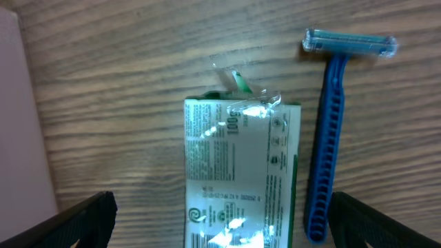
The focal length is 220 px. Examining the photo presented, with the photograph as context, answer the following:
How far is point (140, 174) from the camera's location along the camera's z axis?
5.55 inches

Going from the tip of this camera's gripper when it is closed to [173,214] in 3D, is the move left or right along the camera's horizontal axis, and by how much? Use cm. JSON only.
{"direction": "left", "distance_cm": 2.8}

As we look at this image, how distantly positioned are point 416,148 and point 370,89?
0.043 metres

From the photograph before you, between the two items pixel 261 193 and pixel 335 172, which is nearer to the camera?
pixel 261 193

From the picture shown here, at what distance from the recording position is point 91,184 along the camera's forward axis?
0.144m

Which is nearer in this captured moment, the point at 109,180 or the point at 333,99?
the point at 333,99

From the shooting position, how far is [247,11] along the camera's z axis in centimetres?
13.1

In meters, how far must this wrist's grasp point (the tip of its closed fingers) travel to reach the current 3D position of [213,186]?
0.015

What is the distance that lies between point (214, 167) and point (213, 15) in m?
0.089

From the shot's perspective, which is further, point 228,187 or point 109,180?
point 109,180

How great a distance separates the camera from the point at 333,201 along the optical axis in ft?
0.295

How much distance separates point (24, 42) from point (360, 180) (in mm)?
225

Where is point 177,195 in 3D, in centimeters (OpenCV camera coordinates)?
(-2.6, 4.6, 14.0)

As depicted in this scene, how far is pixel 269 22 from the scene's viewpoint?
13.0cm

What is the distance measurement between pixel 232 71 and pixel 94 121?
92 mm

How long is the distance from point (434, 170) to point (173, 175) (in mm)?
151

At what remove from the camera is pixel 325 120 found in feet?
0.396

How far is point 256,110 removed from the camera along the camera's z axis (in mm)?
104

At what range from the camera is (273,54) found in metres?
0.131

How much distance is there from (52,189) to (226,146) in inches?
4.81

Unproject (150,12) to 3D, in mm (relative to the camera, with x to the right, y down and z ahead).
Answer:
(-41, -68, 136)

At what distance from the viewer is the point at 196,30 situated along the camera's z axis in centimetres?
13.4

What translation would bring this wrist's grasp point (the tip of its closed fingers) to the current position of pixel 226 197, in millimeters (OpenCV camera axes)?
(4, 2, 14)

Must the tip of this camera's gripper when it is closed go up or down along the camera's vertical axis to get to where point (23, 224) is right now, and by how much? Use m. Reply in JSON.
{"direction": "down", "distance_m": 0.021}

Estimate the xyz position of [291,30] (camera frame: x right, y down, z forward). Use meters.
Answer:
(0.042, -0.054, 0.129)
